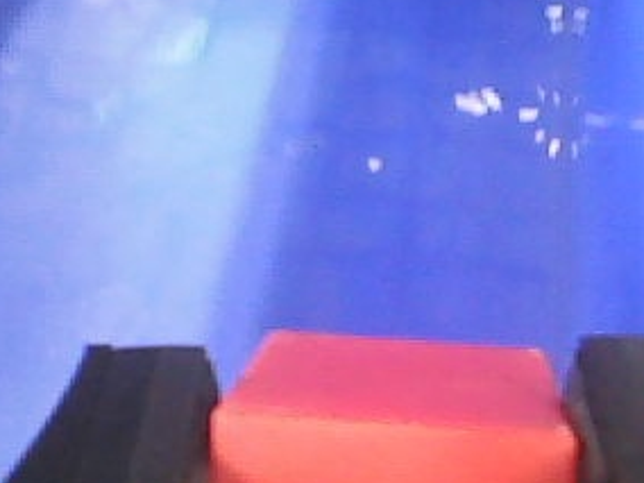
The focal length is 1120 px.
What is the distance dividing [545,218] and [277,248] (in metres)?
0.100

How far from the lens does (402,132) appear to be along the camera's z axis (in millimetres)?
446

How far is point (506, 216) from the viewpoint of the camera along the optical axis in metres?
0.421

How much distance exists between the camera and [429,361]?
0.398 ft

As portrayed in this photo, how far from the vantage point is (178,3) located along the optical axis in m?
0.490

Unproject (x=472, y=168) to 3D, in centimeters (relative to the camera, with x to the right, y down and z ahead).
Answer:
(5.8, -2.8, 43.5)

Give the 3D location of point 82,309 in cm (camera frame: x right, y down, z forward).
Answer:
(-8.3, 2.3, 40.3)

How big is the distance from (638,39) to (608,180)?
76mm

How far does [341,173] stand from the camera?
0.435 meters

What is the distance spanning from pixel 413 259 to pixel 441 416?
30.7cm

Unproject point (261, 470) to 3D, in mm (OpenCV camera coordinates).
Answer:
(-5, 20, 104)

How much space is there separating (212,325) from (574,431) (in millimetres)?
300

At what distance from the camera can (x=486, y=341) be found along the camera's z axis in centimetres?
38.9

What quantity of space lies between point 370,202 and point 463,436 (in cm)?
32.6

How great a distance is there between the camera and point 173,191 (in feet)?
1.415

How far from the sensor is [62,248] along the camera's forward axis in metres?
0.417

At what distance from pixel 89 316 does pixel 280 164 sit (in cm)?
9.2

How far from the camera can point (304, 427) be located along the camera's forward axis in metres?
0.103
